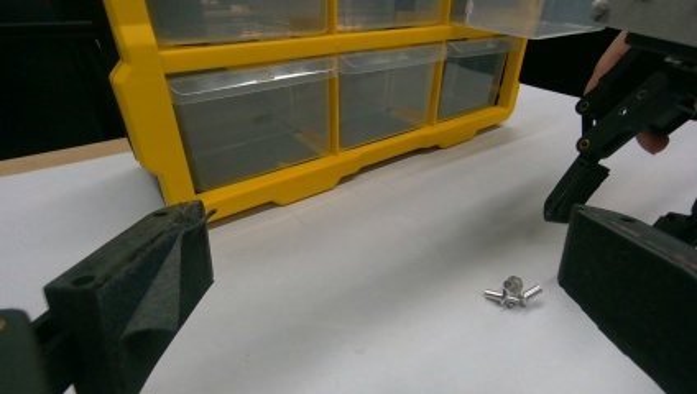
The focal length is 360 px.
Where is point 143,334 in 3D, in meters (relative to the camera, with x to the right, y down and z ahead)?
(-0.038, 0.025, 0.066)

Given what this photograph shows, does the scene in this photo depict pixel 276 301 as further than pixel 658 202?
No

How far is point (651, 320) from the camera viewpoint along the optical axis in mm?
67

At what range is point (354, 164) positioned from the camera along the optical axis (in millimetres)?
314

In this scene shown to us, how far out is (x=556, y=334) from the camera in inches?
7.25

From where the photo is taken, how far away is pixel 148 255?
69mm

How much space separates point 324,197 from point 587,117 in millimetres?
189

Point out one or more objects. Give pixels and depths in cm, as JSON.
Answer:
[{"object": "screws", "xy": [512, 294], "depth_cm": 20.0}]

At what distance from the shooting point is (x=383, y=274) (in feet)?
0.72

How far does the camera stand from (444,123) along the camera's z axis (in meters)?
0.38

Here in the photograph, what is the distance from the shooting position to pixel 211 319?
0.19 metres

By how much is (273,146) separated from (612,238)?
9.07 inches

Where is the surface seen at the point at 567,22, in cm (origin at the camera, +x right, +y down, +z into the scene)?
(16.5, -13.2, 26.6)

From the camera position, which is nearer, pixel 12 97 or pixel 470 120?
pixel 470 120

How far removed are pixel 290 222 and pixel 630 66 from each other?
0.23 metres

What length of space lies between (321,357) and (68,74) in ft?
5.10

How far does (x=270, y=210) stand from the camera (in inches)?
11.00

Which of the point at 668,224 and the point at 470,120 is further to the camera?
the point at 470,120
